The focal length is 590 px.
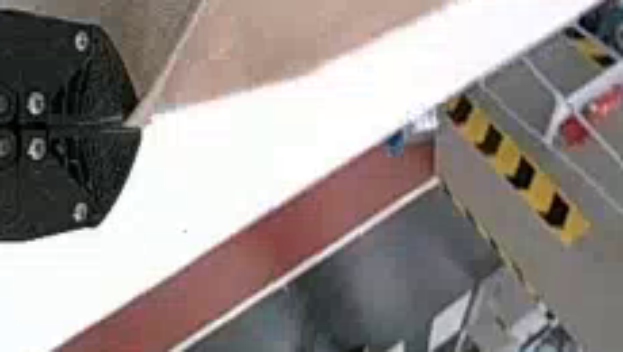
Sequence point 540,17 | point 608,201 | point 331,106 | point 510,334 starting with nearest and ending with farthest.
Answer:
point 331,106 < point 540,17 < point 608,201 < point 510,334

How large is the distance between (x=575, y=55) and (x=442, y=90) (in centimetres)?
209.5

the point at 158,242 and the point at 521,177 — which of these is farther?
the point at 521,177

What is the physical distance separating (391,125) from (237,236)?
1972mm

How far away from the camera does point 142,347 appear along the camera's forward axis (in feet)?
9.477

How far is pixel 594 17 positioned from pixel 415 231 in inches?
71.25

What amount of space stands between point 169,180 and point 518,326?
801.2 centimetres

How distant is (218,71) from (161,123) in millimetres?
62

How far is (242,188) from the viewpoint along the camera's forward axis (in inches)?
22.51

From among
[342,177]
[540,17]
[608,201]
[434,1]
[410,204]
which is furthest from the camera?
[410,204]

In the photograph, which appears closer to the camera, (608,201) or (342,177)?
(608,201)

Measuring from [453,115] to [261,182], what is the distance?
2036 millimetres

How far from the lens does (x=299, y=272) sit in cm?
325.8

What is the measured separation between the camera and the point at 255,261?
9.380 feet

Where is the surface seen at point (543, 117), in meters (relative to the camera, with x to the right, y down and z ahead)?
(0.924, -0.232, 2.291)

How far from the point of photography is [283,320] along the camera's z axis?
3.752 m

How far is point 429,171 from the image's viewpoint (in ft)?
10.524

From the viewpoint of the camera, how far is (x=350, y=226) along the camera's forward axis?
317.2 cm

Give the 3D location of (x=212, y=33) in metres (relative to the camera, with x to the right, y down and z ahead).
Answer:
(-0.066, -0.096, 0.394)

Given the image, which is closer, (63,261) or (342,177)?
(63,261)

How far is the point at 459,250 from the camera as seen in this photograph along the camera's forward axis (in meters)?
4.929

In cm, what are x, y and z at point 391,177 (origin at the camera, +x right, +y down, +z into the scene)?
(40.8, 0.3, 298.5)

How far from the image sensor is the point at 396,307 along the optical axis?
5.186 m
